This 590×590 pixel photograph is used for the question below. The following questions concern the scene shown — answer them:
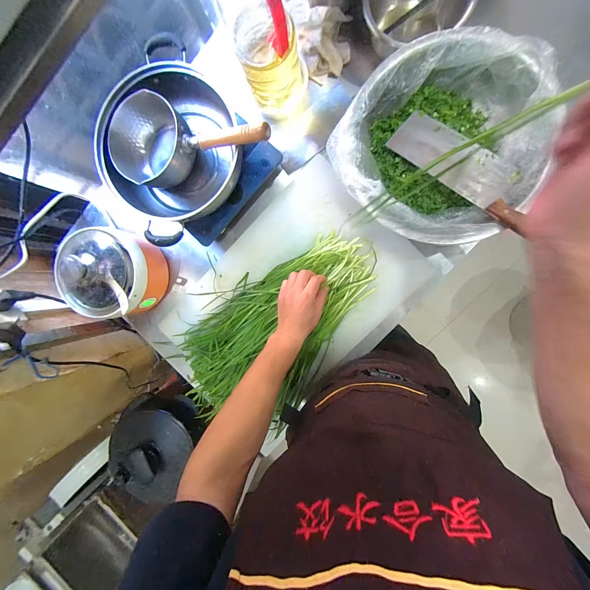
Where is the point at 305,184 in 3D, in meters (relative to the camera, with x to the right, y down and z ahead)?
(0.022, -0.238, 0.562)

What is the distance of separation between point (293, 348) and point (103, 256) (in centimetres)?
41.6

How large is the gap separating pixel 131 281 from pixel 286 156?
419 millimetres

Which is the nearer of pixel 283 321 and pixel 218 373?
pixel 283 321

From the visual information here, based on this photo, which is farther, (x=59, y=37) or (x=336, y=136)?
(x=336, y=136)

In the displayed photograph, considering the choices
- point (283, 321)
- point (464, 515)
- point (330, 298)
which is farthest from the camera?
point (330, 298)

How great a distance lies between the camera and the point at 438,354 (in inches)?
47.62

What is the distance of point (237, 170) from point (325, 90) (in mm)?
264

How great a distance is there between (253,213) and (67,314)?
1.566 ft

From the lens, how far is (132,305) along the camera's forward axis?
521 millimetres

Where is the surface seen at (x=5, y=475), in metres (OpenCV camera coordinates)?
(-0.670, 0.417, 0.606)

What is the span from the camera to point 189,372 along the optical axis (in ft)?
2.039

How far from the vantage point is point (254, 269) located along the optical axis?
60.2 centimetres

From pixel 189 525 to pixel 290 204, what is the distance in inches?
21.22

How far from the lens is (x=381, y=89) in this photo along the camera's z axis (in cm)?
45.8

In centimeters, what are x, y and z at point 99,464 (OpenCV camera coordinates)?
(-62.5, 54.1, 83.6)

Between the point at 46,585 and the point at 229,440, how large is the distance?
0.951m

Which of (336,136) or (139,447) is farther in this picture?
(139,447)

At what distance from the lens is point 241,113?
0.620m

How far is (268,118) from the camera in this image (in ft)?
1.909

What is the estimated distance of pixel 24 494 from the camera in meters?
0.860

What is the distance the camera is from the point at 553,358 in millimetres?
247

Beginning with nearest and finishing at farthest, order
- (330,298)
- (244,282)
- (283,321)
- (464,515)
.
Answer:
1. (464,515)
2. (283,321)
3. (330,298)
4. (244,282)
